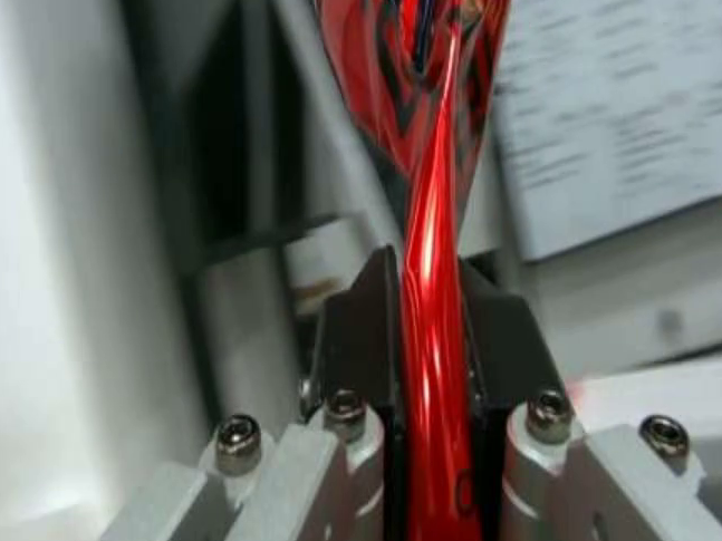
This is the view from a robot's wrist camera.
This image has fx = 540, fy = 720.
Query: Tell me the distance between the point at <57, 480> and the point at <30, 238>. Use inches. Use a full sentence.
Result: In the real scene, the point at <57, 480> and the point at <30, 238> are separated by 8.4 inches, point to point.
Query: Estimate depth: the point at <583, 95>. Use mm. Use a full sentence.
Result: The distance between the lens and the point at <583, 95> is 2331 millimeters.
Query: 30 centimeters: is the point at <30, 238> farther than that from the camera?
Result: yes
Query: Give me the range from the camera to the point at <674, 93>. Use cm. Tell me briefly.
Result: The depth of the point at <674, 93> is 225.6 centimeters.
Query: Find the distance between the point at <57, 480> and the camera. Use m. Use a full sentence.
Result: The camera sees the point at <57, 480> at a depth of 0.634 meters.
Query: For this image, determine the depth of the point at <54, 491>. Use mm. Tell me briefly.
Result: The point at <54, 491> is at a depth of 636 millimeters.
